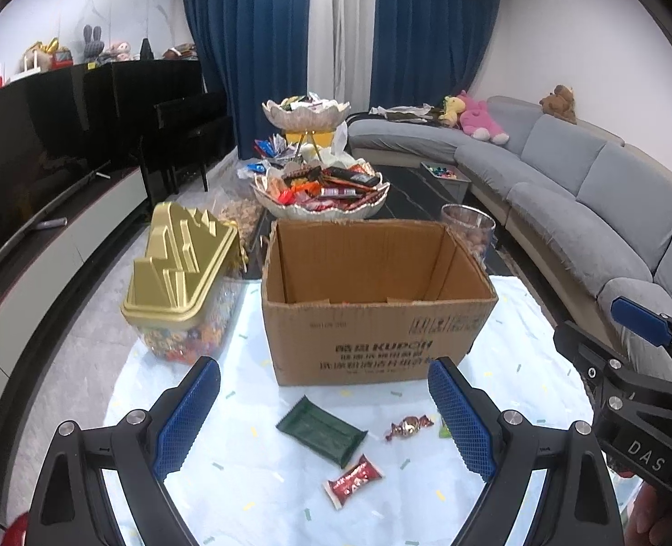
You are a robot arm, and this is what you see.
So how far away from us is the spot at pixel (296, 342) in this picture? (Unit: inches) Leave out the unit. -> 10.5
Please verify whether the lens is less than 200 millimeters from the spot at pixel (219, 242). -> No
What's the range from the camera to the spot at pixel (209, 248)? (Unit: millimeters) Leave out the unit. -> 355
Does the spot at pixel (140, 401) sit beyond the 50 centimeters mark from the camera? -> No
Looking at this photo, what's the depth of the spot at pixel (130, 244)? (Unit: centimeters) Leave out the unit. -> 131.2
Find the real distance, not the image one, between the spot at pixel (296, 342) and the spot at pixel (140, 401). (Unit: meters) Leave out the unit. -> 0.245
